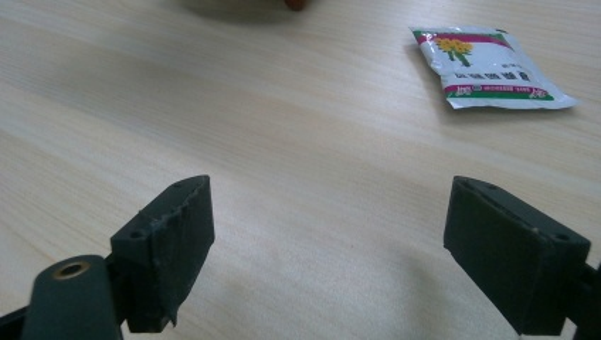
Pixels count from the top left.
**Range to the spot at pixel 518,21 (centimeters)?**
21.2 cm

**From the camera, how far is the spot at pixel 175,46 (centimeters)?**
20.6 cm

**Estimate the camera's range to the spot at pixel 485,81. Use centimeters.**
15.9 cm

